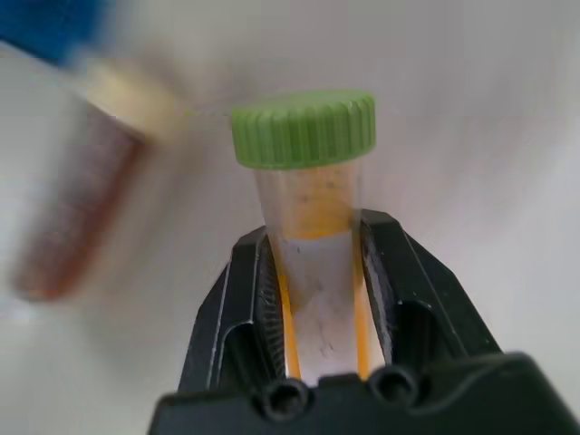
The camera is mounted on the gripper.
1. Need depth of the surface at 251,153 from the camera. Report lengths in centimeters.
Around 7.9 centimeters.
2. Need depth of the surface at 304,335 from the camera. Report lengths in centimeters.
Around 9.8 centimeters.
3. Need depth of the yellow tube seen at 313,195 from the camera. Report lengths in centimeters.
Around 8.0 centimeters.
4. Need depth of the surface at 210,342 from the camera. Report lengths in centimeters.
Around 6.3 centimeters.
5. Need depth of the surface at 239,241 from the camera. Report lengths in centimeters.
Around 9.2 centimeters.
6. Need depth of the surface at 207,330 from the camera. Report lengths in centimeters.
Around 6.6 centimeters.
